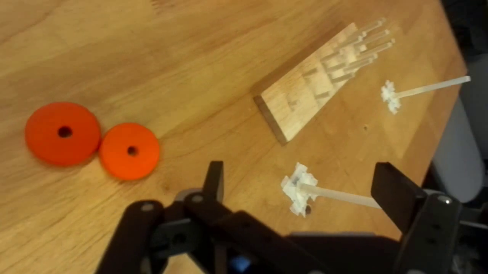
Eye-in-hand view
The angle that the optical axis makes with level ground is 52°.
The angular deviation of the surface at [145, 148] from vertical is 88°.
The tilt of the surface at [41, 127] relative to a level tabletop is 1°.
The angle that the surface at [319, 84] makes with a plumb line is 89°.
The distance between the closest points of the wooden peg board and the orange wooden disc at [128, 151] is 10.4 cm.
